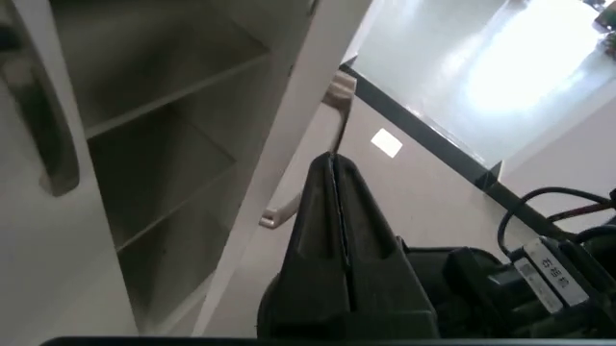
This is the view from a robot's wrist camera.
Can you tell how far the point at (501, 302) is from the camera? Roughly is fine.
8 inches.
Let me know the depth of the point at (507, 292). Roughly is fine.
8 inches.
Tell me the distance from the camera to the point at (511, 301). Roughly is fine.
8 inches.
